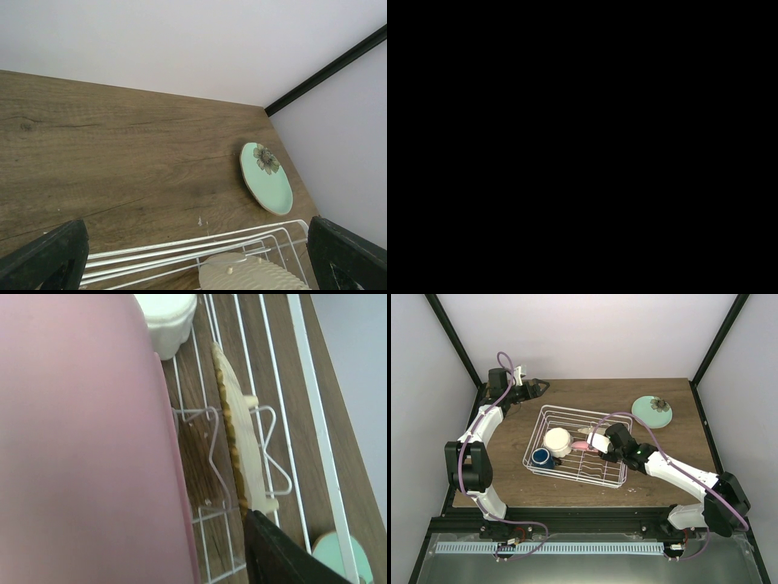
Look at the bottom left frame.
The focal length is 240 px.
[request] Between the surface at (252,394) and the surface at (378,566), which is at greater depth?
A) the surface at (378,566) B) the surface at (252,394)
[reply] A
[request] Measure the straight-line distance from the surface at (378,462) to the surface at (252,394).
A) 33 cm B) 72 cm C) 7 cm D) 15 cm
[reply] A
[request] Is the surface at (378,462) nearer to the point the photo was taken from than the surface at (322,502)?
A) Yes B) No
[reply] B
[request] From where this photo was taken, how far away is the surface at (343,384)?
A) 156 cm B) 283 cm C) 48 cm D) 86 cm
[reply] C
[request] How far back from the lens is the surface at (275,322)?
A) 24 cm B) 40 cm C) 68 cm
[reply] B
